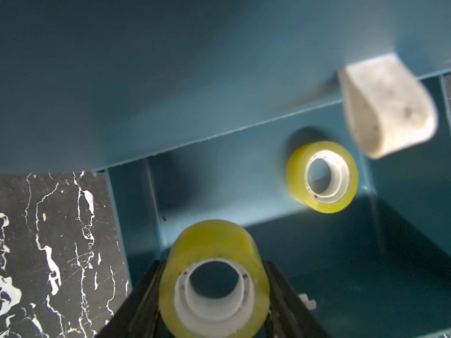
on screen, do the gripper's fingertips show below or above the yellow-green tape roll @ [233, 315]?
Above.

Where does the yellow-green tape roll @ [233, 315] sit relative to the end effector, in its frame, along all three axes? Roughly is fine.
Right 0.01 metres, down 0.00 metres, back 0.02 metres.

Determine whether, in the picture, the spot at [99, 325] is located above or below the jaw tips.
Below.

